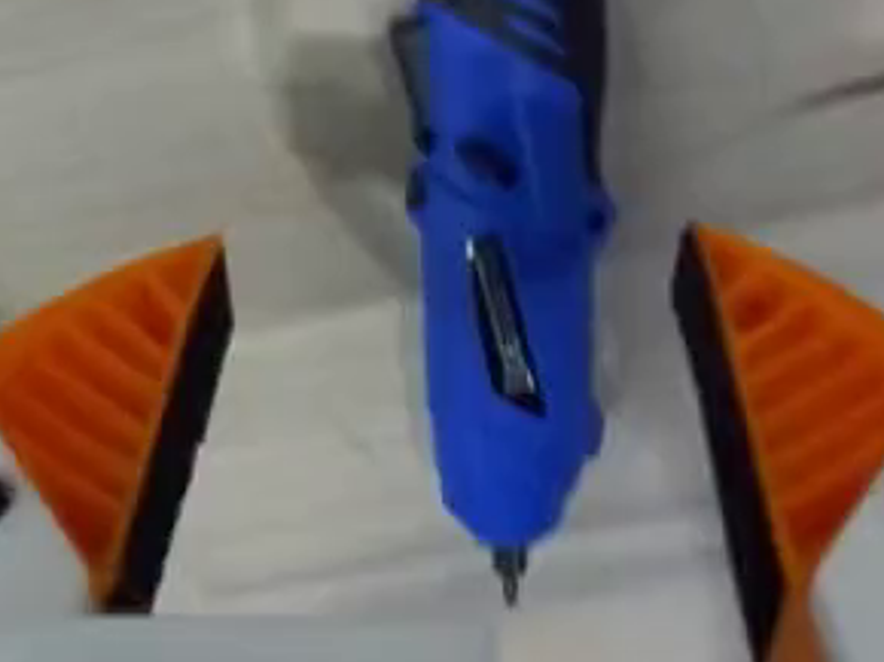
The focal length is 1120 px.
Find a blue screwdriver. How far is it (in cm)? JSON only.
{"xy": [498, 205], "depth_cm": 28.3}
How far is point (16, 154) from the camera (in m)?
0.332
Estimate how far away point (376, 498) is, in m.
0.358
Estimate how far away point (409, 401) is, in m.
0.346
